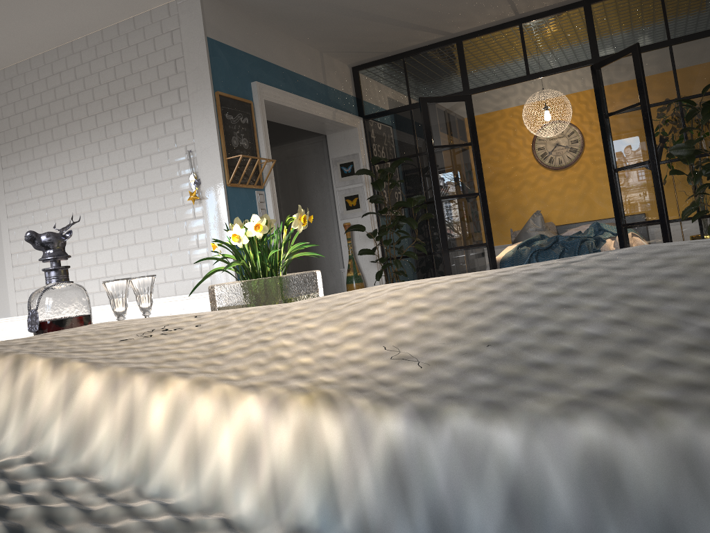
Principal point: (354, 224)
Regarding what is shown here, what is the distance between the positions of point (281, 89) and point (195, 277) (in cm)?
196

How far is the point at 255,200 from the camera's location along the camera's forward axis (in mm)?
5198

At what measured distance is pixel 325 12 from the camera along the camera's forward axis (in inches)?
225

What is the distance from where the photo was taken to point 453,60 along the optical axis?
22.6ft

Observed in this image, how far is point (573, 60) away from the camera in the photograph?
20.8 feet

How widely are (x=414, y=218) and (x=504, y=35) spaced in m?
2.21

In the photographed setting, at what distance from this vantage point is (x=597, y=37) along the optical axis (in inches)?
246

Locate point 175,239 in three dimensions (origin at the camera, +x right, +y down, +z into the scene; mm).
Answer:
(-1473, 125, 5042)

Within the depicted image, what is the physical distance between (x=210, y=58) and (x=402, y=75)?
2.85m

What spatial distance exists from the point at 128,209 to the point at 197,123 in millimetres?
1012

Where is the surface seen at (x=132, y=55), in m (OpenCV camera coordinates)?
(-1.89, -1.44, 5.23)

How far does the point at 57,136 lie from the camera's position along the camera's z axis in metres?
5.64

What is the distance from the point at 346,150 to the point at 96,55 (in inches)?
116

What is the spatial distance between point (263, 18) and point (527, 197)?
202 inches

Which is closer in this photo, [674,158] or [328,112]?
[674,158]

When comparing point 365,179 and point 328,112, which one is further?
point 365,179

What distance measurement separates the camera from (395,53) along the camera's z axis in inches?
281

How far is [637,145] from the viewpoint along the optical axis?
5.83 m

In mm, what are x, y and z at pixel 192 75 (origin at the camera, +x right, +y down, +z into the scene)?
(-1311, -1203, 4948)

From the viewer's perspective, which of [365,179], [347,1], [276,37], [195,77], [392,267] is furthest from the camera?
[365,179]

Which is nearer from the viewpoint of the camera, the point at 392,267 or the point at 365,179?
the point at 392,267

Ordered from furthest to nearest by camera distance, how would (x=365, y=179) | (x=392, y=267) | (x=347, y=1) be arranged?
(x=365, y=179)
(x=392, y=267)
(x=347, y=1)

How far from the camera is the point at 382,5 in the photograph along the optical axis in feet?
18.8
